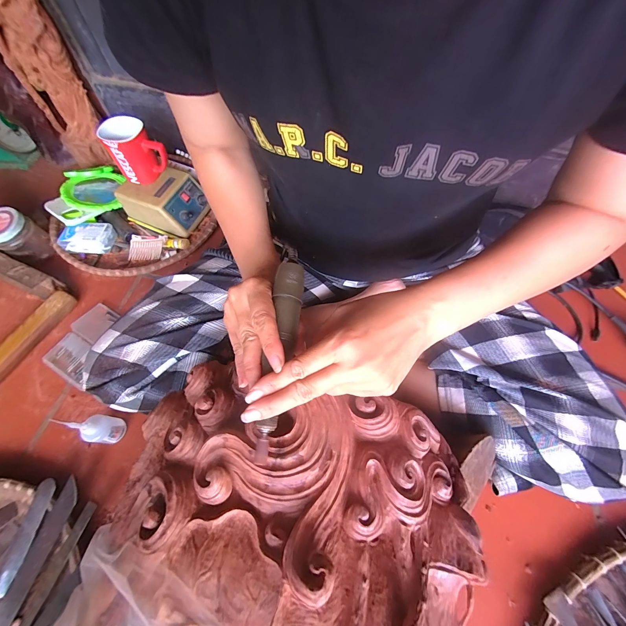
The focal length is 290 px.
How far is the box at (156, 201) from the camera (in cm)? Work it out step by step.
Opposite edges: (125, 181), (203, 219)
Physical span ~ 18.1 cm
Apparent span = sqrt((203 - 125)**2 + (219 - 181)**2) = 87 px
Depth = focal length * physical span / apparent span = 290 * 18.1 / 87 = 60.3 cm
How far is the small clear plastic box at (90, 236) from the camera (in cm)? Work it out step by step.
Opposite edges: (57, 237), (116, 240)
Physical span ~ 11.5 cm
Apparent span = sqrt((116 - 57)**2 + (240 - 237)**2) = 59 px
Depth = focal length * physical span / apparent span = 290 * 11.5 / 59 = 56.5 cm
